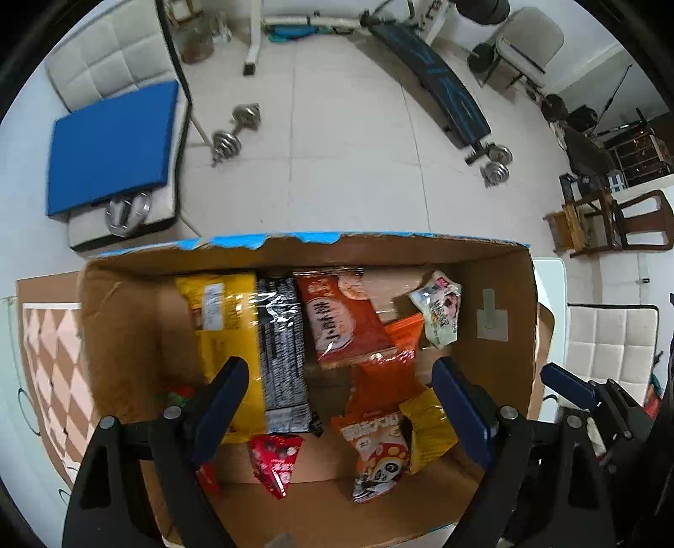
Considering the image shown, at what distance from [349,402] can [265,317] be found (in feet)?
0.372

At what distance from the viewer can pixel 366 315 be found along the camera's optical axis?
21.2cm

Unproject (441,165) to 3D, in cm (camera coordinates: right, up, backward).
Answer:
(49.1, 58.1, -109.3)

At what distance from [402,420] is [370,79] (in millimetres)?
1508

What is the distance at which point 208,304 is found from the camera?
0.184m

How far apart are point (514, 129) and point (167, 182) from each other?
1946 mm

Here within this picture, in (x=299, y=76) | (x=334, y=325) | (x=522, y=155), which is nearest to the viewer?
(x=334, y=325)

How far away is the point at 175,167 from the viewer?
50.1 cm

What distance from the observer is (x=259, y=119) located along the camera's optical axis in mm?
914

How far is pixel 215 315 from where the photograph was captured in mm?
185

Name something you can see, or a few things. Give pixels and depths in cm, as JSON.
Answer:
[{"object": "red-brown shrimp cracker bag", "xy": [341, 321], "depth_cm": 20.1}, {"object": "orange bag", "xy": [392, 371], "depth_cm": 20.9}, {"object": "black-and-white packet", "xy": [280, 350], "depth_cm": 20.2}, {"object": "yellow packet", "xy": [228, 337], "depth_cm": 18.7}, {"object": "cardboard box", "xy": [122, 329], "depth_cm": 15.3}, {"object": "small red packet", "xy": [274, 462], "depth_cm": 19.0}]

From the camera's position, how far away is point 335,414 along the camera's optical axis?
0.803 ft

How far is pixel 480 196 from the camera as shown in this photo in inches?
44.15

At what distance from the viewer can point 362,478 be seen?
0.199m

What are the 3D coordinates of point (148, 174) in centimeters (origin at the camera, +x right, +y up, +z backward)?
(-44.3, 25.8, -43.5)

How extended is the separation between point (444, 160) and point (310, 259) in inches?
47.53

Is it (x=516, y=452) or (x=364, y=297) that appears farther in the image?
(x=364, y=297)

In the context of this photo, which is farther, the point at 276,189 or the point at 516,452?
the point at 276,189
